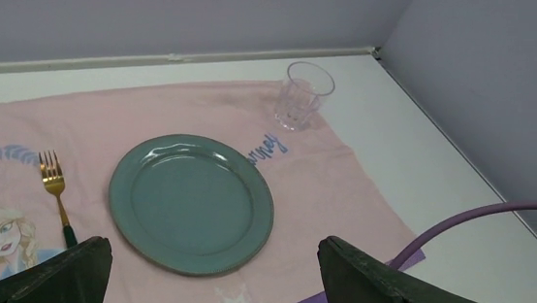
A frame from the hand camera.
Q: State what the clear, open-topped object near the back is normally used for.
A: Holding a drink
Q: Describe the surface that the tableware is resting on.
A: It is resting on a pink cloth spread over a white surface.
Q: Does the plate located at <191, 202> measure less than 10 cm from side to side?
A: Nope.
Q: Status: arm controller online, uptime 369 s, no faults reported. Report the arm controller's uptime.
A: The arm controller's uptime is 369 s.
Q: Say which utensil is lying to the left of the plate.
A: A fork with a dark handle is lying to the left of the plate.
